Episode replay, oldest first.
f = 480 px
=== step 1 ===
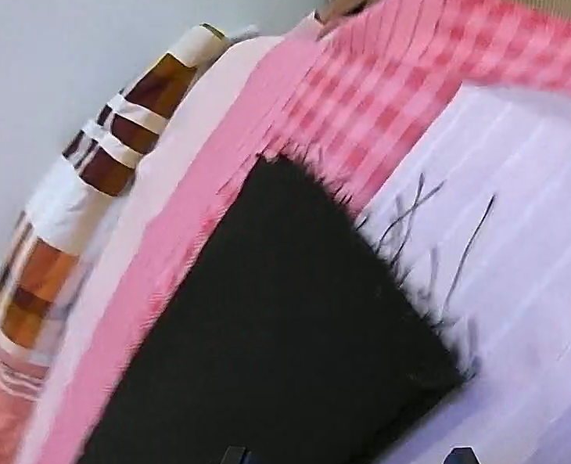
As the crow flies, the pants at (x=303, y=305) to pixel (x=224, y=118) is 28.8 centimeters.
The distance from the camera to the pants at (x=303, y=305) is 20.9 centimeters.
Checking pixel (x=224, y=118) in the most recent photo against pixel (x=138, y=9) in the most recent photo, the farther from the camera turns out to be pixel (x=138, y=9) in the most recent photo.
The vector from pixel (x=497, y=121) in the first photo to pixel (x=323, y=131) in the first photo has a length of 11.9 centimeters.
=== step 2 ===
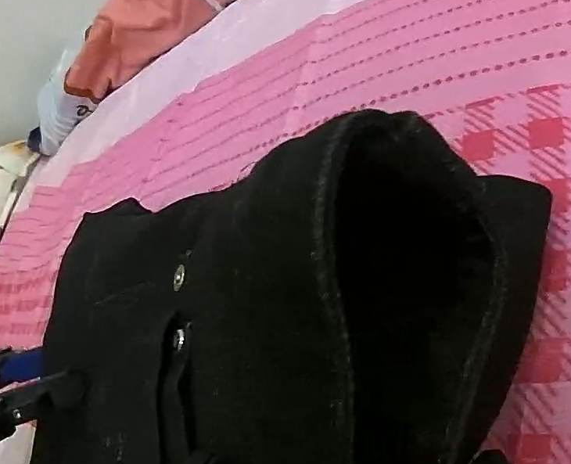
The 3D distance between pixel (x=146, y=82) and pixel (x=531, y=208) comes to 48.7 centimeters.
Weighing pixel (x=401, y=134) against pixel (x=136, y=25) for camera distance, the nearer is pixel (x=401, y=134).
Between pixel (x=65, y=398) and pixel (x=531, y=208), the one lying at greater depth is pixel (x=65, y=398).
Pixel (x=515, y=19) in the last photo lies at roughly 18.2 centimeters from the camera.
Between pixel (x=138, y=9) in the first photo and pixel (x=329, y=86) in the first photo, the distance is 53.8 centimeters.
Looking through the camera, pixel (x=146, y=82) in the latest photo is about 52.3 centimeters away.
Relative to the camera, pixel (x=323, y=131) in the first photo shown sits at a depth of 27.5 centimeters.
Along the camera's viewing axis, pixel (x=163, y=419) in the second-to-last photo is 26.4 centimeters out.
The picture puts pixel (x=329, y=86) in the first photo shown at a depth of 29.7 centimeters.
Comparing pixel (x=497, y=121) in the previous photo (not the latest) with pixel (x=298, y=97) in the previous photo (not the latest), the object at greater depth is pixel (x=298, y=97) in the previous photo (not the latest).
